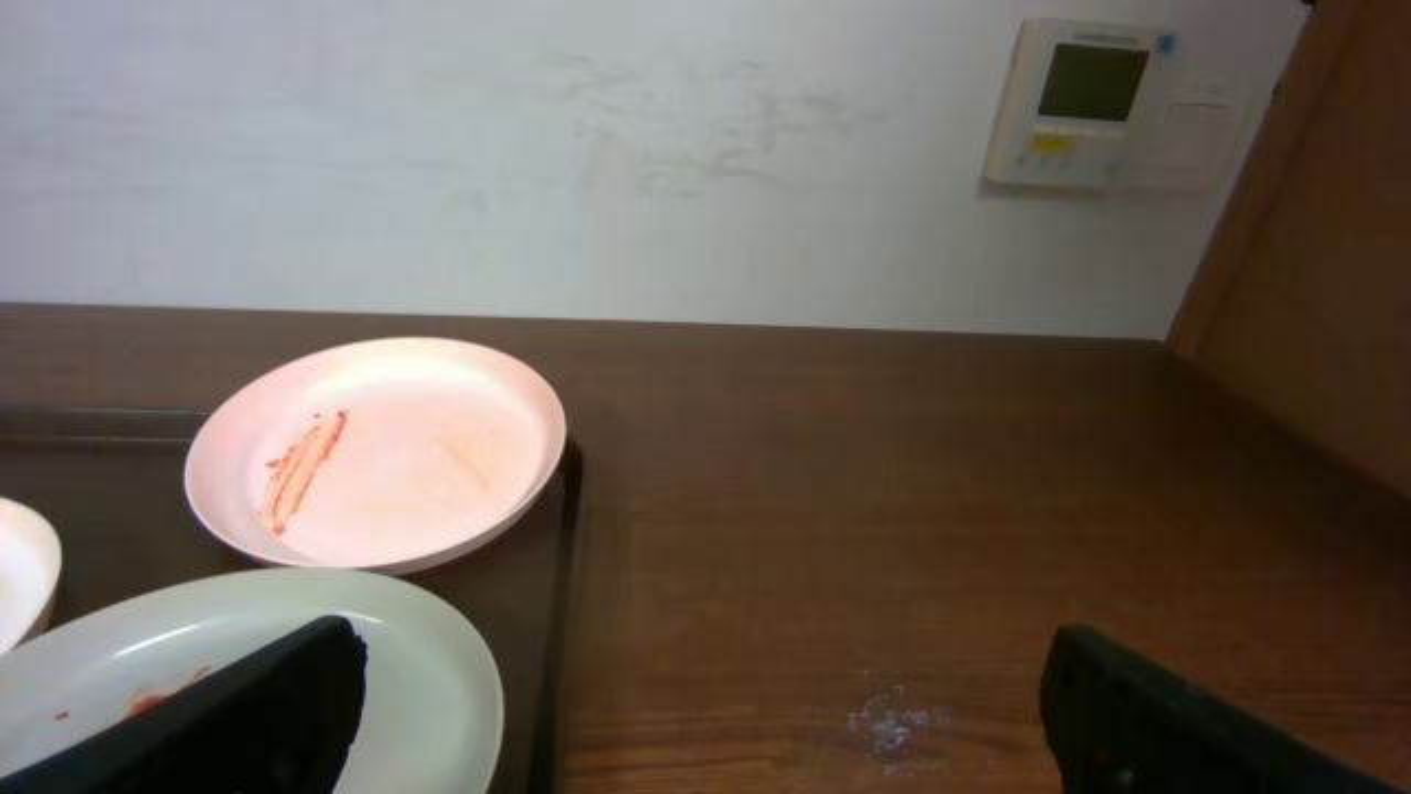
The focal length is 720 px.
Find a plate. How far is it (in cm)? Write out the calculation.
Position in the image: (375, 459)
Edge pixels: (188, 455), (558, 455)
Span in pixels = 558 - 188 = 370 px
True span ≈ 18.5 cm
Distance = focal length * true span / span in pixels = 720 * 18.5 / 370 = 36.0 cm
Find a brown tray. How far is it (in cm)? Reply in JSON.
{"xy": [91, 459], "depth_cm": 39.3}
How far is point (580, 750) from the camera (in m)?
0.267
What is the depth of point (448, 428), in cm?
42.1
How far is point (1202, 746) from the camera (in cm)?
6.6
